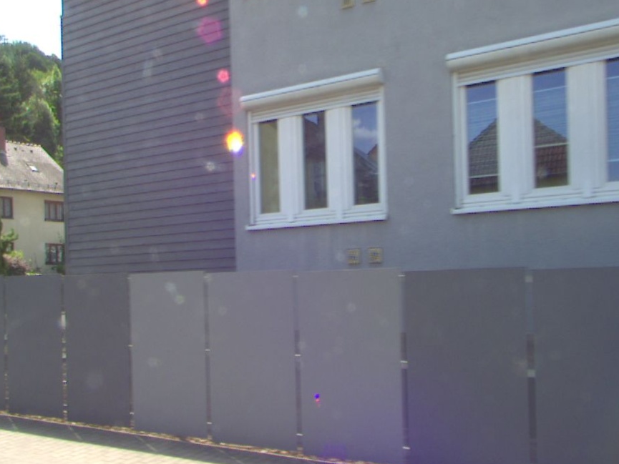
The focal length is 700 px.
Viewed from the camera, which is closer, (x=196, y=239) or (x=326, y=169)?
(x=326, y=169)

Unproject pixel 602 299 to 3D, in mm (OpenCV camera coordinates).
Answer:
(1847, 415, 4517)

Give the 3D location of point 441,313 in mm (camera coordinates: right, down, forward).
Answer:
(926, 557, 5006)

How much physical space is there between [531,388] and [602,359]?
0.48 metres

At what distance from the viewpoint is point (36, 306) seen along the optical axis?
23.3 ft

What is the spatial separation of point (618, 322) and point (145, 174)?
7813 mm

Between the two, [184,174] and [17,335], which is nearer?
[17,335]

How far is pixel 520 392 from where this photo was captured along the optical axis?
15.4 ft

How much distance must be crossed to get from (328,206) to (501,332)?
317cm

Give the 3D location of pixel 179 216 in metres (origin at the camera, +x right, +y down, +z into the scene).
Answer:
(-1.92, -0.21, 10.33)

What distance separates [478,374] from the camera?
4.85m

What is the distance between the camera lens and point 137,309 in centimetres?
641

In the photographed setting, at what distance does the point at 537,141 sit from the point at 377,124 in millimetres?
1807

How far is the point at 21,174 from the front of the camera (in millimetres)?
46168

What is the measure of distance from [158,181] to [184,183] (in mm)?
501

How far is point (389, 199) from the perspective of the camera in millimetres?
7281

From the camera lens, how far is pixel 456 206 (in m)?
6.94

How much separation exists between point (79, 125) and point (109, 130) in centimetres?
76

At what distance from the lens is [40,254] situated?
1790 inches

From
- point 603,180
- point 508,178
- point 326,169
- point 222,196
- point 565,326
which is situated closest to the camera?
point 565,326

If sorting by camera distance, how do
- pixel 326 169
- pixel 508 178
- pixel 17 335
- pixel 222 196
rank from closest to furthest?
pixel 508 178
pixel 17 335
pixel 326 169
pixel 222 196

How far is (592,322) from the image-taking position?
14.8ft
